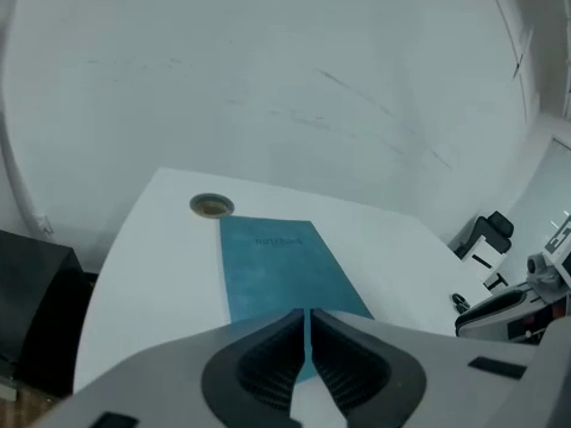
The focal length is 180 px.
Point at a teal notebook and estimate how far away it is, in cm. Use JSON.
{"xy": [277, 266], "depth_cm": 19.9}
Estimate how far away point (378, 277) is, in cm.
27.5
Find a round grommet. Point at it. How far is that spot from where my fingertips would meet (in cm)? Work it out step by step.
Where the fingertips would meet: at (318, 303), depth ≈ 11.0 cm
Round grommet: at (211, 206), depth ≈ 25.5 cm
Ahead = object depth - fingertip depth = 25.5 - 11.0 = 14.5 cm
Right of the fingertips ≈ -15.1 cm
Down from the fingertips ≈ -7.6 cm
Straight-line distance = √(ahead² + right² + down²) = √(14.5² + (-15.1)² + (-7.6)²) = 22.3 cm
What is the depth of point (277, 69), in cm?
40.3
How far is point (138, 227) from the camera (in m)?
0.166
